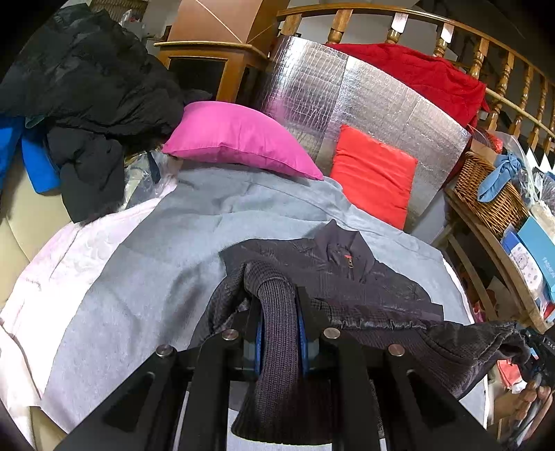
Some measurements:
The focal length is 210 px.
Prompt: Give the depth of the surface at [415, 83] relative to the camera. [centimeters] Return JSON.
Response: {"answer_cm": 59.7}

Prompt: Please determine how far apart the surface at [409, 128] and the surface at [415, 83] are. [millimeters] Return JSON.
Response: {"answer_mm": 229}

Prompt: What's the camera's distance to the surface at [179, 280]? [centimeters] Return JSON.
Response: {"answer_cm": 32.4}

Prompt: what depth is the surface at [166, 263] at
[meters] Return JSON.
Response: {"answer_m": 0.339}

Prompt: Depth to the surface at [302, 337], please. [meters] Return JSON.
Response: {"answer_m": 0.079}

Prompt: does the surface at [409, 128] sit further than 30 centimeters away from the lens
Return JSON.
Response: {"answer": true}

